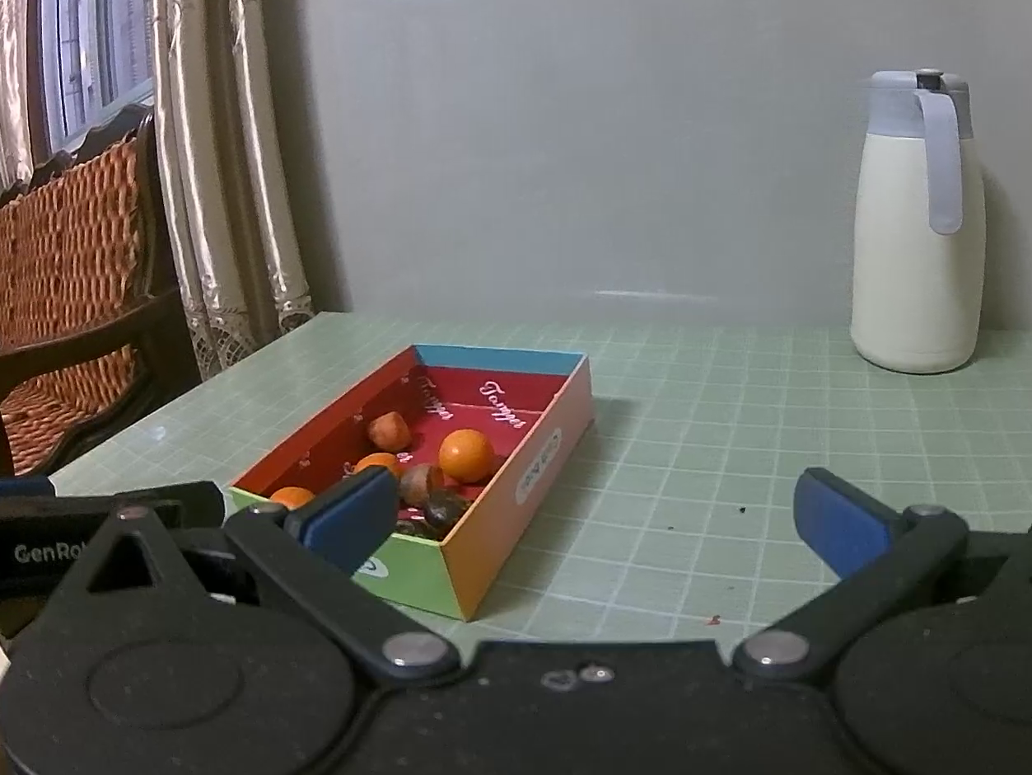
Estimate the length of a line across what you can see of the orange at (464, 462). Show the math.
Real size: about 3.6 cm
Edge pixels: (457, 479), (478, 431)
Size in the image = sqrt((478 - 457)^2 + (479 - 431)^2) = 52 px
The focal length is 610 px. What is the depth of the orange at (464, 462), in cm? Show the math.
Depth = focal length * real size / size in the image = 610 * 3.6 / 52 = 42.2 cm
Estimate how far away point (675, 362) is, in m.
0.577
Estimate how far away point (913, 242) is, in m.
0.450
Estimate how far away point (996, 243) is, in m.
0.534
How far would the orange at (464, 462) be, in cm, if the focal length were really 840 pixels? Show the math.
Depth = focal length * real size / size in the image = 840 * 3.6 / 52 = 58.2 cm
